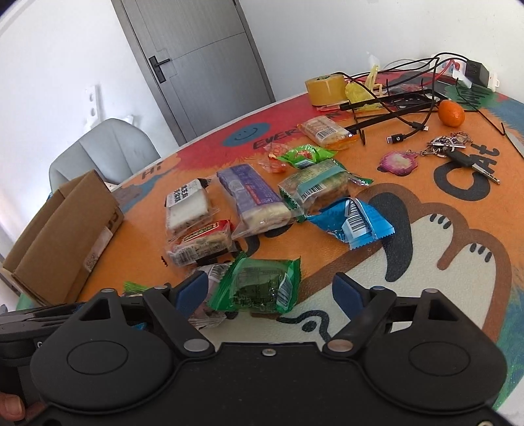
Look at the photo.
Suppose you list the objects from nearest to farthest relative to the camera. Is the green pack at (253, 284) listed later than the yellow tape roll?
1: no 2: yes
1
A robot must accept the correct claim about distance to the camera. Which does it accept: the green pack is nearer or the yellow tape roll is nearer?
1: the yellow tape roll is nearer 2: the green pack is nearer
2
